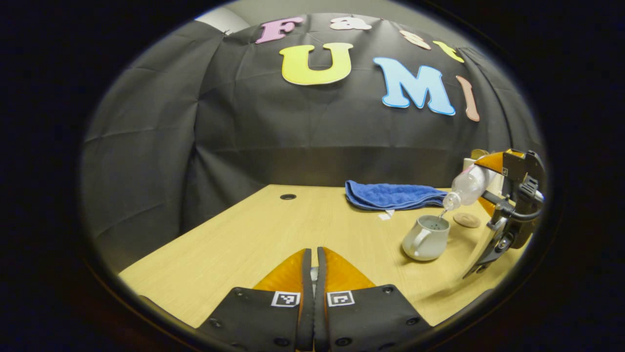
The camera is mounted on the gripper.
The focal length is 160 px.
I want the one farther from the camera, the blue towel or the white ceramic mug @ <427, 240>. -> The blue towel
